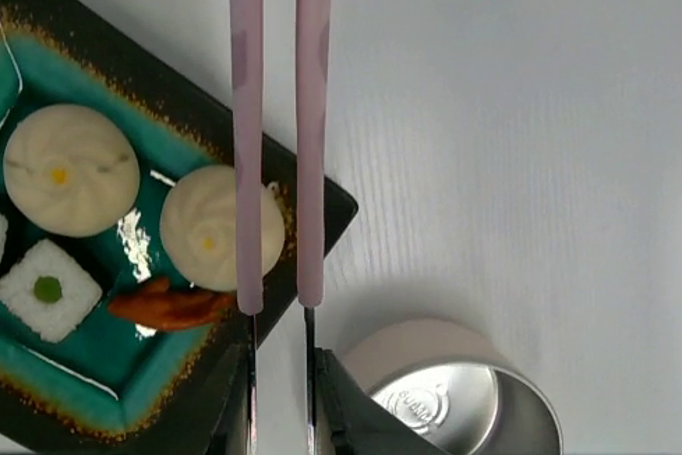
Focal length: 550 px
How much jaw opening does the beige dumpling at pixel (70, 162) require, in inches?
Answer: Around 2 inches across.
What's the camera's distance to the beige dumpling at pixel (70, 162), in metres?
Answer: 0.23 metres, roughly.
